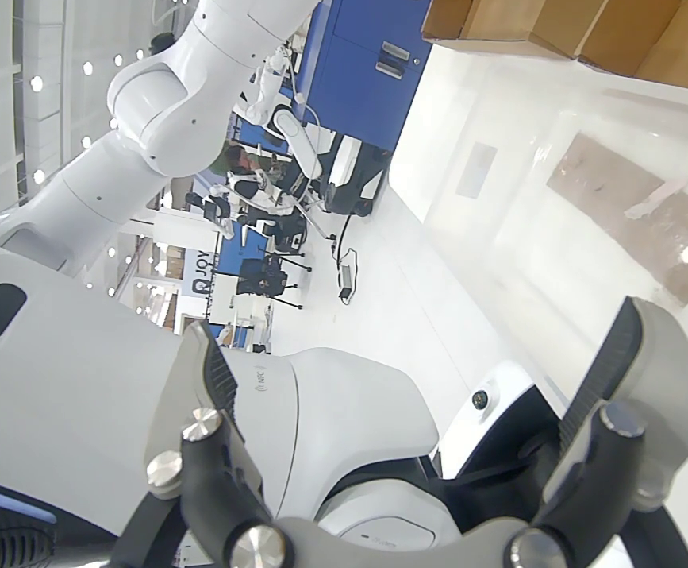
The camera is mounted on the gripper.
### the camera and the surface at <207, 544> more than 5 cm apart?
Yes

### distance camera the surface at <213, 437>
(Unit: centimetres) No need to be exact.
8 cm.

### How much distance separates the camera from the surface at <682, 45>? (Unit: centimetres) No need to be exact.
Looks like 27 cm.

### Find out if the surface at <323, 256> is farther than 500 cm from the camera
No

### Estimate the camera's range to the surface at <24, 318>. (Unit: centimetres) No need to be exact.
Roughly 33 cm from the viewpoint.

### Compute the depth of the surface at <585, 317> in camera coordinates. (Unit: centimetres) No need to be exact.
Roughly 32 cm from the viewpoint.

